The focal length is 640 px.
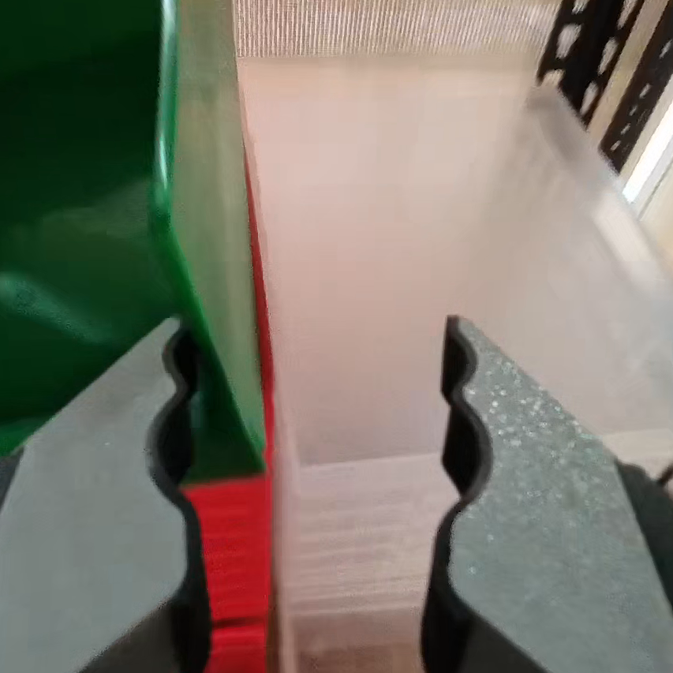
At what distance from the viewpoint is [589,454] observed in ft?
0.306

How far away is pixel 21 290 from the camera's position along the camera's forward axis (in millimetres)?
249

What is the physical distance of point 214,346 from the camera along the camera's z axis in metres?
0.126

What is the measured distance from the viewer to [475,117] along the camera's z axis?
49.0 cm

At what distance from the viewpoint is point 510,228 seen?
467mm

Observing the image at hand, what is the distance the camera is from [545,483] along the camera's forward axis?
0.285ft

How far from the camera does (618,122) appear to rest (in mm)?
505

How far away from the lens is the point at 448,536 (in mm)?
78
